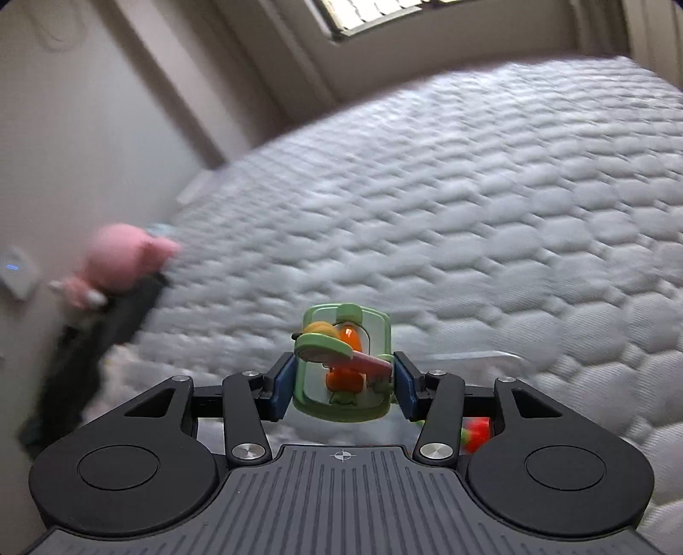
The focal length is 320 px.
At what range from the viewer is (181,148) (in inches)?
53.08

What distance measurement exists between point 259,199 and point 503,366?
0.773 meters

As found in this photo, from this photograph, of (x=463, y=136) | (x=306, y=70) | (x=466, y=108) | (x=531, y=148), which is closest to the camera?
(x=531, y=148)

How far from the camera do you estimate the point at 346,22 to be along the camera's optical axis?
1481mm

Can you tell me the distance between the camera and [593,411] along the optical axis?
0.191 m

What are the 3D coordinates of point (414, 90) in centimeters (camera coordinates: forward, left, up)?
(94.5, -25.6, 67.2)

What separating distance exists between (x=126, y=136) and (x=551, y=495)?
1.593 meters

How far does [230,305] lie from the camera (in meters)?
0.549

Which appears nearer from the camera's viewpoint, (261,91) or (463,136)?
(463,136)

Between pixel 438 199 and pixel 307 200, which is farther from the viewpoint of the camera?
pixel 307 200

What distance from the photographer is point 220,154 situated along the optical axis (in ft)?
4.892

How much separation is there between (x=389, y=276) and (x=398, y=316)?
6.9 centimetres

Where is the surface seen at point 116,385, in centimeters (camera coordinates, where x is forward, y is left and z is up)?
(54.1, 48.7, -22.2)

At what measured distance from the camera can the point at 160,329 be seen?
0.631m

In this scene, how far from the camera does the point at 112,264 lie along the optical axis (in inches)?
30.87

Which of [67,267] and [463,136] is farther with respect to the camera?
[67,267]

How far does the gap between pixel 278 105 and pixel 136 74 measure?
1026 millimetres

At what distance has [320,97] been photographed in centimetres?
177.8

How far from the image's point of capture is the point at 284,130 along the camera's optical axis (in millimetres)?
1962

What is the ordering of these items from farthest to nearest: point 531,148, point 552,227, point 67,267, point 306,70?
1. point 306,70
2. point 67,267
3. point 531,148
4. point 552,227

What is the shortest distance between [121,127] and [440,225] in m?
1.410

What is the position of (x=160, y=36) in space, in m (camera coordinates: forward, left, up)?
(1.061, 0.927, 1.263)

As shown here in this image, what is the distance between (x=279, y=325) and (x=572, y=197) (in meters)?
0.462
